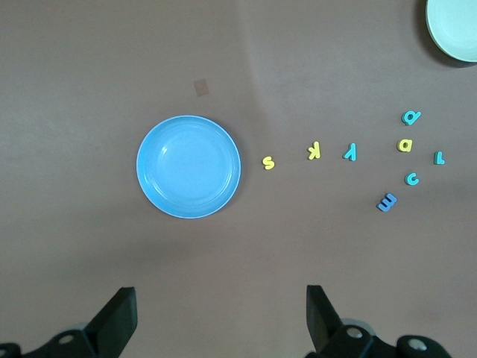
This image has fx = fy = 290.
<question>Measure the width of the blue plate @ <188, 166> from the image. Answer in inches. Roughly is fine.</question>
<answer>roughly 8 inches</answer>
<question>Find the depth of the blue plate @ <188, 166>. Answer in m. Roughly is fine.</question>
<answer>roughly 0.57 metres</answer>
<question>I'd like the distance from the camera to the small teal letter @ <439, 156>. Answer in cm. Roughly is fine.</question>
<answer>roughly 58 centimetres</answer>
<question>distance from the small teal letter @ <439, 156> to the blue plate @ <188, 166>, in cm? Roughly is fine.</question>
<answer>roughly 51 centimetres</answer>
